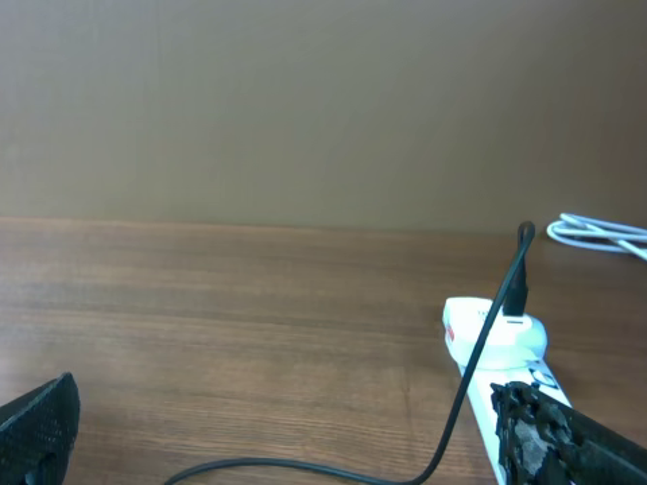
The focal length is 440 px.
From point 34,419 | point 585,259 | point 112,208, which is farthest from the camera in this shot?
point 112,208

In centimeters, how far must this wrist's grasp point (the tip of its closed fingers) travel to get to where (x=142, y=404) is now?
28.2

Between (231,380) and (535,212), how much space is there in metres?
0.492

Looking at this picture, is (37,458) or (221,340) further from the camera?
(221,340)

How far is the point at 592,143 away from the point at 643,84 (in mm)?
83

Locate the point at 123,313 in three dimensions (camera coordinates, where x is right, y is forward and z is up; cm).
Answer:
(-20.5, 43.2, -7.2)

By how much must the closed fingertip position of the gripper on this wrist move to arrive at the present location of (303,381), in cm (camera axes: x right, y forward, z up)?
(-0.9, 26.6, -8.0)

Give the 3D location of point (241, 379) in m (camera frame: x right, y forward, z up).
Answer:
(-0.068, 0.357, -0.113)

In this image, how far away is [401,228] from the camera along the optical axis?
0.646 metres

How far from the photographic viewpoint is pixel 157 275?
1.645ft

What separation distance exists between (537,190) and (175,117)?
0.503m

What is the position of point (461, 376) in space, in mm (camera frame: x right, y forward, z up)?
(116, 379, -113)

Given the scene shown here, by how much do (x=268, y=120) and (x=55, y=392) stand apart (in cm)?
53.2

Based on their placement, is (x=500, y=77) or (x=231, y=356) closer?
(x=231, y=356)

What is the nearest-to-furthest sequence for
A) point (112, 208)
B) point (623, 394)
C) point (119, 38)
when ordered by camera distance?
point (623, 394) < point (119, 38) < point (112, 208)

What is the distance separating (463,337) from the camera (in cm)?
38.7

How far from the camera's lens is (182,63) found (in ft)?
1.789

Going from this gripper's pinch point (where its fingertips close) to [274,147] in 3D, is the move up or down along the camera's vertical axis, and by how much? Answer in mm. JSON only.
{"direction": "up", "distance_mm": 164}

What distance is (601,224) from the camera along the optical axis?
632 mm

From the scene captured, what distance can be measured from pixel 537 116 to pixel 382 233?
0.809ft

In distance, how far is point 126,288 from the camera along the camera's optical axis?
0.471 metres

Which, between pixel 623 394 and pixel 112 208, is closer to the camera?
pixel 623 394

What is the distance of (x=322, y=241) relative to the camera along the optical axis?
599 mm

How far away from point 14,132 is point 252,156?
343 mm

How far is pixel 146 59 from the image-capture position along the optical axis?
0.542 m

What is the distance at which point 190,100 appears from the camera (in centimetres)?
56.5

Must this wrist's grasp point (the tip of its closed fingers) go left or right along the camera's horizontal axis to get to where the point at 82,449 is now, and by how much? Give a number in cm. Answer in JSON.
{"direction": "left", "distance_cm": 15.8}
